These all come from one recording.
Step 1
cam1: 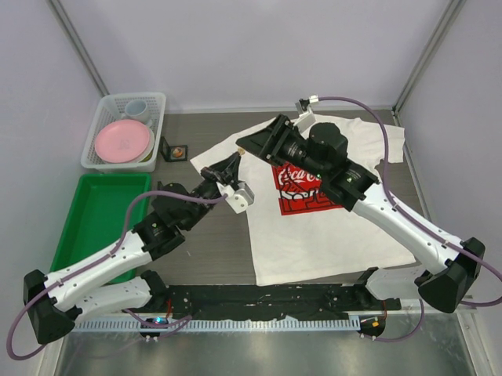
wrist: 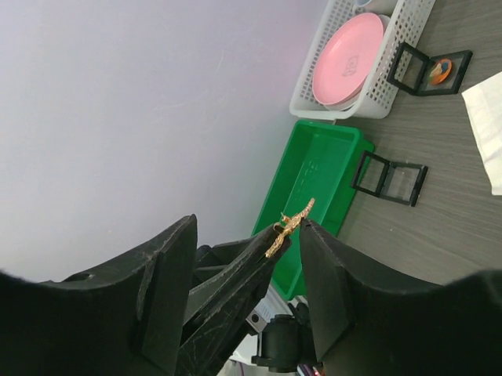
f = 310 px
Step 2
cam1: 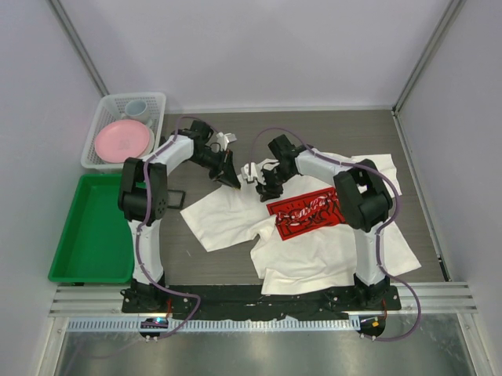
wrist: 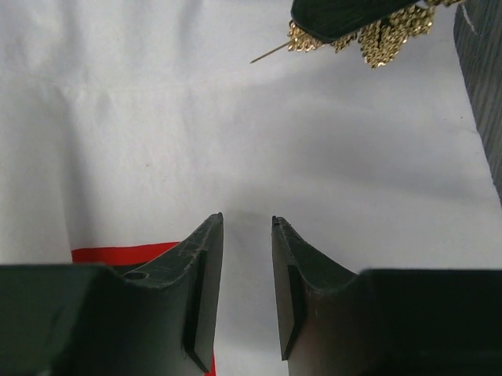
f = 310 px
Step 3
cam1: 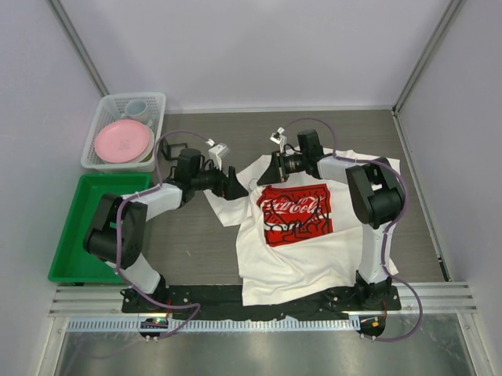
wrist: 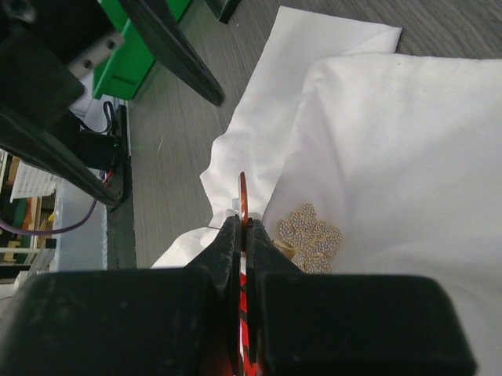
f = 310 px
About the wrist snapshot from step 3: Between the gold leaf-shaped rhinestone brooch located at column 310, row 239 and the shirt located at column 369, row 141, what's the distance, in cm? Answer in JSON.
{"answer_cm": 6.8}
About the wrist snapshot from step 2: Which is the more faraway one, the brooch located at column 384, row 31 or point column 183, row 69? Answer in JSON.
{"answer": "point column 183, row 69"}
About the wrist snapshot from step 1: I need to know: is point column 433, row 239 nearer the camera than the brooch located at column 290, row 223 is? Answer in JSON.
{"answer": false}
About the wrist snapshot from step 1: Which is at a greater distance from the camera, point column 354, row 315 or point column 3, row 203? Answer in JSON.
{"answer": "point column 3, row 203"}
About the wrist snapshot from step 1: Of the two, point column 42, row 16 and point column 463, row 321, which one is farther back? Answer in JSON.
{"answer": "point column 42, row 16"}
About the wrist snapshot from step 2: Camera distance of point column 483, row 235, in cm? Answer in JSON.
{"answer_cm": 16.4}
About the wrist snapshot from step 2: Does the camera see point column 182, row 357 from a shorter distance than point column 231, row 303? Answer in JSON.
{"answer": true}
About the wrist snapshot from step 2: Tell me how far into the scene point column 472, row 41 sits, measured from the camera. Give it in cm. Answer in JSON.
{"answer_cm": 15.1}
